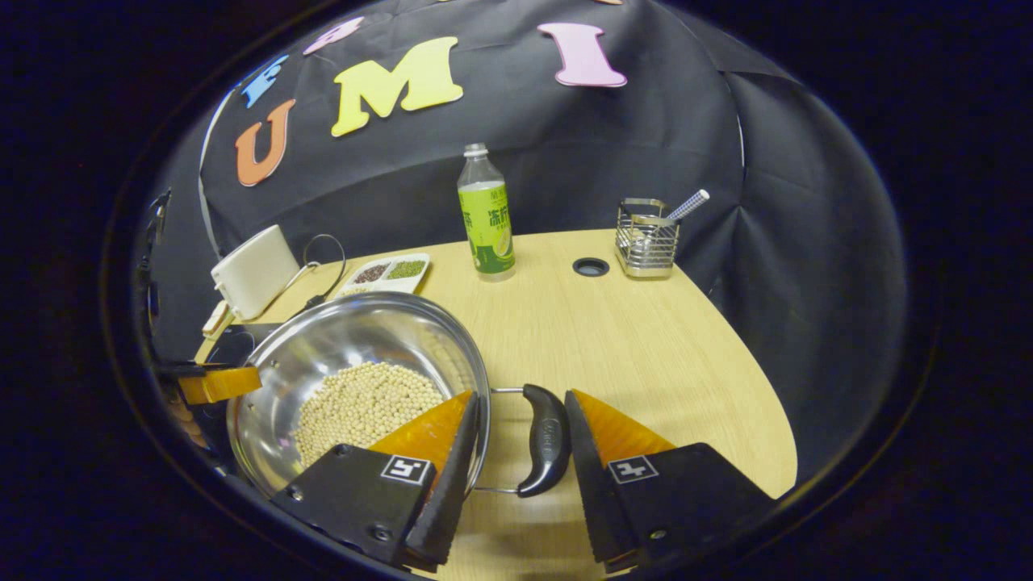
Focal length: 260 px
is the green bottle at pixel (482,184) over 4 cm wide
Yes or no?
Yes
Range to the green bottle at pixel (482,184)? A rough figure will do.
About 29 cm from the camera.
